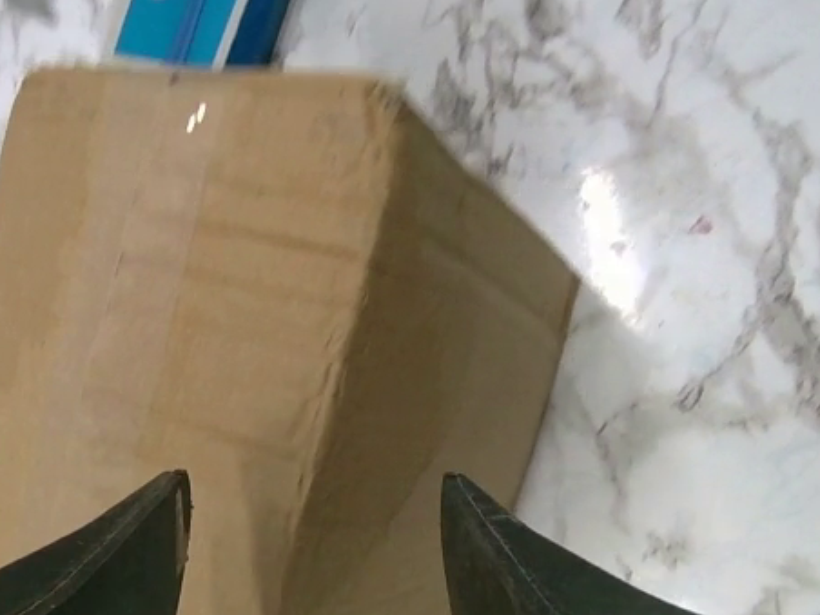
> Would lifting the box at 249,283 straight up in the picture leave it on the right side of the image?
no
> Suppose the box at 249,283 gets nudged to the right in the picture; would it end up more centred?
yes
